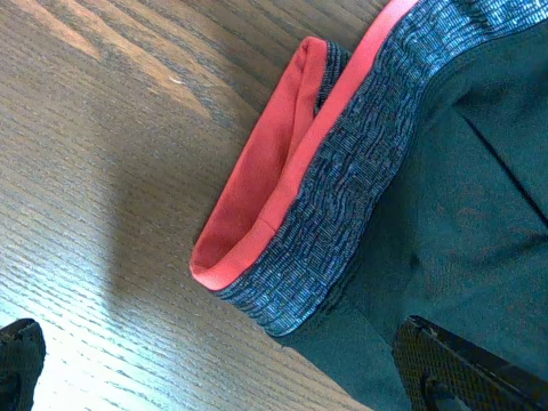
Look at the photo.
fingertips → the black fabric near (467, 257) (inches): 6.5
the garment near (396, 215) lateral position vs fingertips (inches; use signs: + is right): +3.6
forward distance from the fingertips along the gripper's pointing direction to the garment near (396, 215) (inches): 3.9
